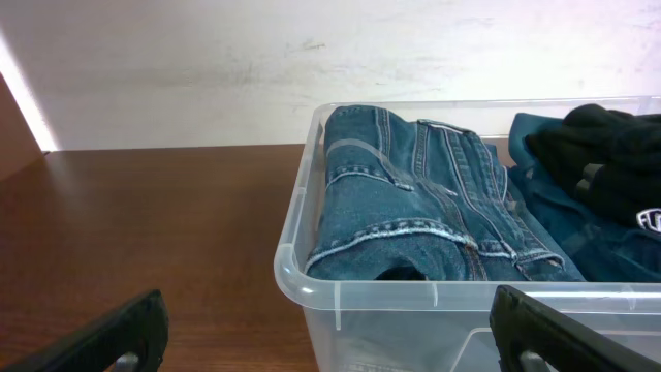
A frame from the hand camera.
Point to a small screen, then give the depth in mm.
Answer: The camera can't see the small screen from here.
Which of these is closer to the viewer: the surface at column 172, row 316 or the surface at column 131, row 343?
Answer: Going with the surface at column 131, row 343.
Which is farther from the spot the photo was taken from, the surface at column 253, row 330 or the surface at column 28, row 42?
Answer: The surface at column 28, row 42.
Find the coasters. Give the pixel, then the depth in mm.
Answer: The camera can't see the coasters from here.
Any jeans in view? (Y/N)
Answer: Y
